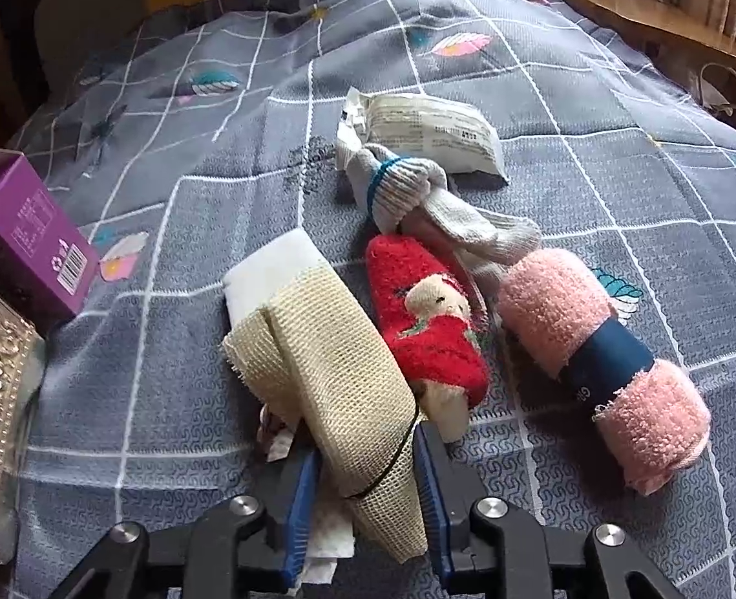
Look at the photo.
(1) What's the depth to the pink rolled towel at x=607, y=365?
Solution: Approximately 5.6 in.
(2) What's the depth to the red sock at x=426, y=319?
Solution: Approximately 5.8 in.
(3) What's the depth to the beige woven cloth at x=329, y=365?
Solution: Approximately 4.1 in.
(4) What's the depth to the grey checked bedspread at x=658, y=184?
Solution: Approximately 9.6 in.
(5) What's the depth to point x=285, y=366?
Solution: Approximately 4.0 in.
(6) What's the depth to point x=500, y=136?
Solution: Approximately 11.4 in.
